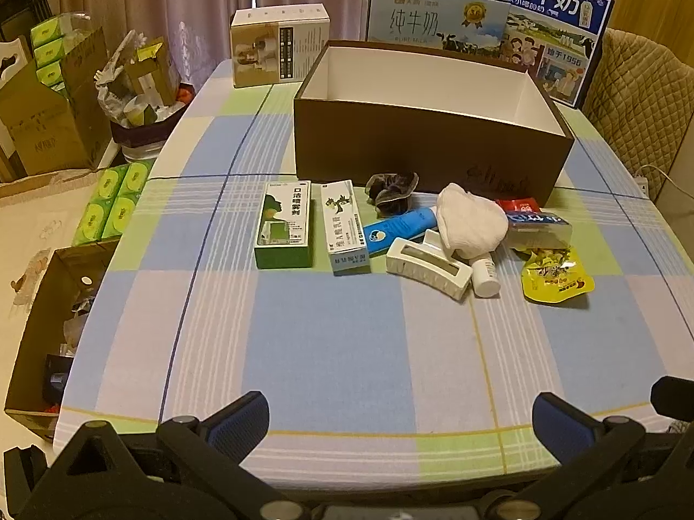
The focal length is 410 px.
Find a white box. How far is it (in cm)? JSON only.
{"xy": [344, 230], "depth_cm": 41.0}
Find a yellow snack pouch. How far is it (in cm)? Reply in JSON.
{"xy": [551, 277], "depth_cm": 43.4}
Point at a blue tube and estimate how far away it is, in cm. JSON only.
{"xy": [410, 226], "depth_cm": 45.0}
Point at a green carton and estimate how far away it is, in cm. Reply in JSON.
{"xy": [93, 221], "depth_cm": 66.0}
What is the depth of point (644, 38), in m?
0.728
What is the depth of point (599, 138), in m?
0.705
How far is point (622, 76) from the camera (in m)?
0.792
